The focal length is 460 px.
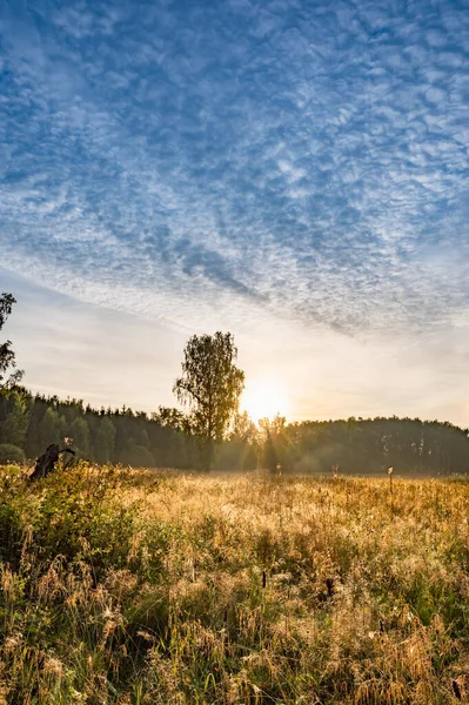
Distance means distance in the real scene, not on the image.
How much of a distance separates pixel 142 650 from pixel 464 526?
5.14 metres

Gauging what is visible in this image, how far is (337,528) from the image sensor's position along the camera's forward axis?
6508 millimetres

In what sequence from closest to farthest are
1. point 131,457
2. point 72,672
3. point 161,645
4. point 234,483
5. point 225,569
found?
point 72,672 → point 161,645 → point 225,569 → point 234,483 → point 131,457

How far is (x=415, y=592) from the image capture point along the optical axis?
4645 mm

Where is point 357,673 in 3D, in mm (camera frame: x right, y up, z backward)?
(816, -2126, -3025)

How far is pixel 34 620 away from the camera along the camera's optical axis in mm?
3809

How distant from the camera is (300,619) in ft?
12.6

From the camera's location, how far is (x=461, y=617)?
4203mm

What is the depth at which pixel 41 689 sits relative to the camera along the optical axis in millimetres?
2910

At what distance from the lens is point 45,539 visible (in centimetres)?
524

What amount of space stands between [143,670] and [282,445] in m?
46.4

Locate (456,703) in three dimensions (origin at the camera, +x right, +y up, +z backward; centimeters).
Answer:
(133, -209, -273)

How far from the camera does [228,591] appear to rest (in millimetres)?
4301

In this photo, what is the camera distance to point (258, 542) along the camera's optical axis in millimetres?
6117

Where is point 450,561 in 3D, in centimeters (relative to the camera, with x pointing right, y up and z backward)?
(260, -251, -550)

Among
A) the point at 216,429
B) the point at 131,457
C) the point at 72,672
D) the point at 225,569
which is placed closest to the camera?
the point at 72,672

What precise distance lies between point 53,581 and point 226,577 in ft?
5.48

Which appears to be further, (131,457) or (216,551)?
(131,457)

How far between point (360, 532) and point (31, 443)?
206 feet

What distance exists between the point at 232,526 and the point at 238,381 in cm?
3266

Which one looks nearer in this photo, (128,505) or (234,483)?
(128,505)

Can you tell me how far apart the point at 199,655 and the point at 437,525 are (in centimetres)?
483
